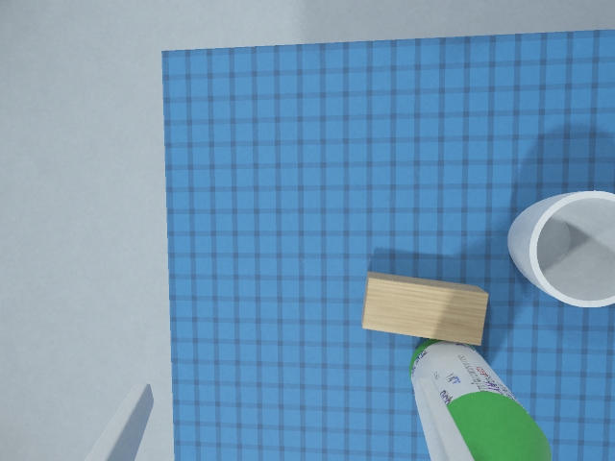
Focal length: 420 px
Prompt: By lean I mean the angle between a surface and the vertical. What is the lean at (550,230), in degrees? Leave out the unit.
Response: 90

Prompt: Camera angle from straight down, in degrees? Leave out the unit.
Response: 7

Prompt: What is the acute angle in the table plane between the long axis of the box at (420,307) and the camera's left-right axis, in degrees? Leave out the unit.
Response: 7

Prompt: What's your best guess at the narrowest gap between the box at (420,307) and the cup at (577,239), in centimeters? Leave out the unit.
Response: 3.2

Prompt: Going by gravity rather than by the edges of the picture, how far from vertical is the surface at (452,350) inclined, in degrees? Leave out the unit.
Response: 0

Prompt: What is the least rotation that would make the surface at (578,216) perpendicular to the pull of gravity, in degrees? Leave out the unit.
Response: 76

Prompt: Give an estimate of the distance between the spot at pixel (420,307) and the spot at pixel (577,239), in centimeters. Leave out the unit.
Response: 15.4

